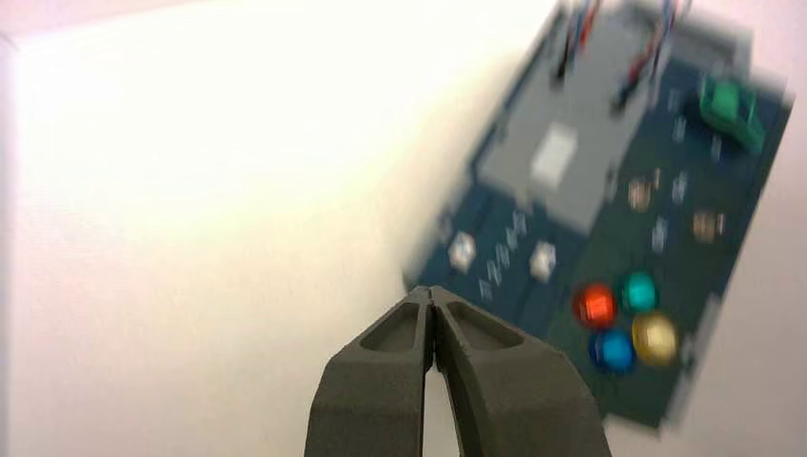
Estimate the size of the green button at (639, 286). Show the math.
Physical size ≈ 2.8 cm
Opposite edges: (639, 272), (639, 311)
Size in the image = 311 - 272 = 39 px
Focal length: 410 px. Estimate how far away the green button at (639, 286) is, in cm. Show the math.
Depth = focal length × physical size / size in the image = 410 × 2.8 / 39 = 29.4 cm
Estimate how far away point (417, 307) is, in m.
0.117
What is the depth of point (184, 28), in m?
0.405
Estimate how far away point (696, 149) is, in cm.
33.5
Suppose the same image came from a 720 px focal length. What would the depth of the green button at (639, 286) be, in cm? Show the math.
Depth = focal length × physical size / size in the image = 720 × 2.8 / 39 = 51.7 cm
